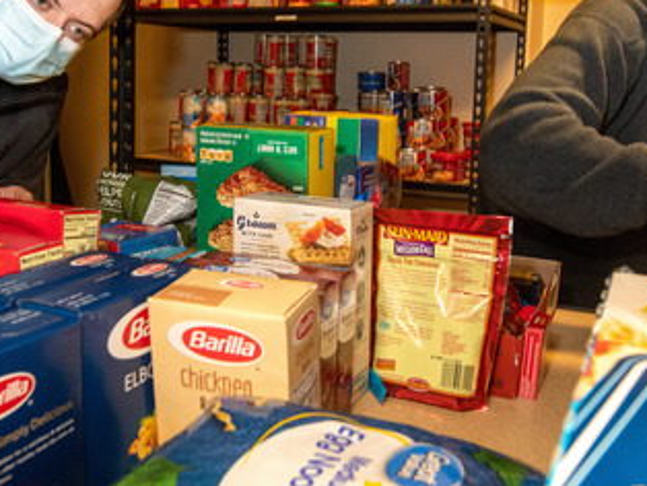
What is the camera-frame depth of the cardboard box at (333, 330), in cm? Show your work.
Opposite edges: (201, 252), (349, 412)
Real size across the view ≈ 25.4 cm
Size in the image = sqrt((349 - 201)^2 + (412 - 252)^2) = 218 px
Focal length ≈ 770 px
Distance = focal length * real size / size in the image = 770 * 25.4 / 218 = 89.7 cm
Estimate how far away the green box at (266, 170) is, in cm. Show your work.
Opposite edges: (196, 187), (334, 187)
Real size across the view ≈ 21.1 cm
Size in the image = 334 - 196 = 138 px
Distance = focal length * real size / size in the image = 770 * 21.1 / 138 = 117.7 cm
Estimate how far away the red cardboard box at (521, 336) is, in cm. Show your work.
Opposite edges: (538, 258), (514, 398)
Real size across the view ≈ 18.8 cm
Size in the image = sqrt((538 - 514)^2 + (398 - 258)^2) = 142 px
Distance = focal length * real size / size in the image = 770 * 18.8 / 142 = 101.9 cm
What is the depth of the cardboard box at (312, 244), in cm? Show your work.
Opposite edges: (354, 199), (354, 396)
Real size across the view ≈ 24.8 cm
Size in the image = 396 - 199 = 197 px
Distance = focal length * real size / size in the image = 770 * 24.8 / 197 = 96.9 cm
